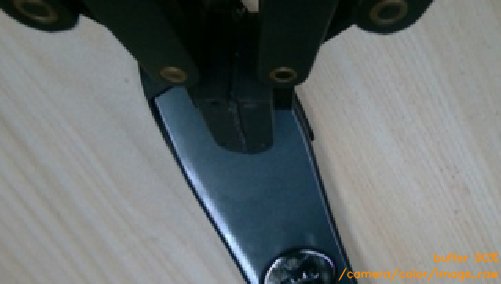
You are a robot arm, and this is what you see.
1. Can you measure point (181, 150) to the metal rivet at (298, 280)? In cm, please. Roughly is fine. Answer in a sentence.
In the real scene, point (181, 150) and the metal rivet at (298, 280) are separated by 7 centimetres, point to point.
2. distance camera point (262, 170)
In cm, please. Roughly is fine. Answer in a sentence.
The camera is separated from point (262, 170) by 10 centimetres.
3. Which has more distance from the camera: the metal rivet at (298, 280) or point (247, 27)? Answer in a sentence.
Measured from the camera, the farther of point (247, 27) and the metal rivet at (298, 280) is the metal rivet at (298, 280).
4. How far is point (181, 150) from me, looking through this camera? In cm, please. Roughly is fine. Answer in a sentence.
The picture puts point (181, 150) at a depth of 11 centimetres.
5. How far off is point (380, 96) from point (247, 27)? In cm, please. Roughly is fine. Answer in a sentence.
Going straight from point (247, 27) to point (380, 96) covers 7 centimetres.
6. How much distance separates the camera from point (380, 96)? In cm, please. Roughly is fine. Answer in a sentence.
The range from the camera to point (380, 96) is 12 centimetres.
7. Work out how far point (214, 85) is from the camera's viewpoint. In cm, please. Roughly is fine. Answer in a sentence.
Seen from the camera, point (214, 85) lies at a depth of 8 centimetres.
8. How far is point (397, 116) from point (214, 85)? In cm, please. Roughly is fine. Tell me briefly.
Straight-line distance, point (397, 116) to point (214, 85): 8 centimetres.
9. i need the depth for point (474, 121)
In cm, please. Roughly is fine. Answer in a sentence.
Point (474, 121) lies at roughly 12 centimetres from the camera.
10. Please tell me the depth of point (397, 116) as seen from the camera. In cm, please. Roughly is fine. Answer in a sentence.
Seen from the camera, point (397, 116) lies at a depth of 12 centimetres.
